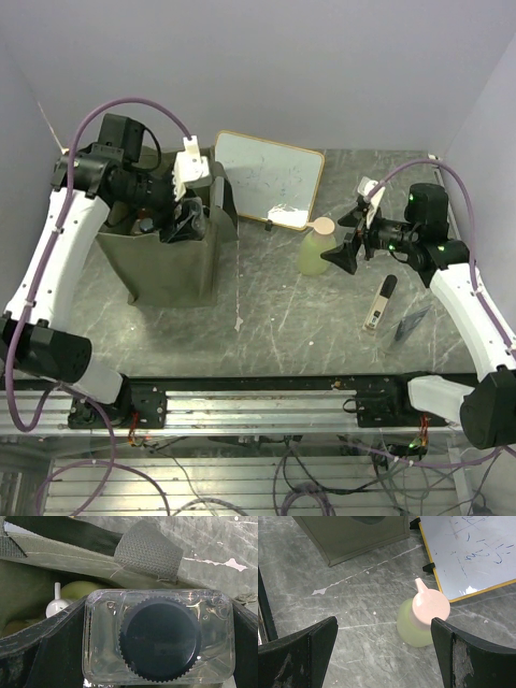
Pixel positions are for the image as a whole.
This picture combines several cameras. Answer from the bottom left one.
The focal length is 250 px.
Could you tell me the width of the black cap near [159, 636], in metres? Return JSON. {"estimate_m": 0.033}
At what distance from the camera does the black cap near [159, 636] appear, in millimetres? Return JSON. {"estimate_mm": 100}
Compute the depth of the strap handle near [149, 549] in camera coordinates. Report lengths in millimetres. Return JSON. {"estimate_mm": 153}
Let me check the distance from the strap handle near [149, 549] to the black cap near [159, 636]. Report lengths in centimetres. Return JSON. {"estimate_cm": 6.7}
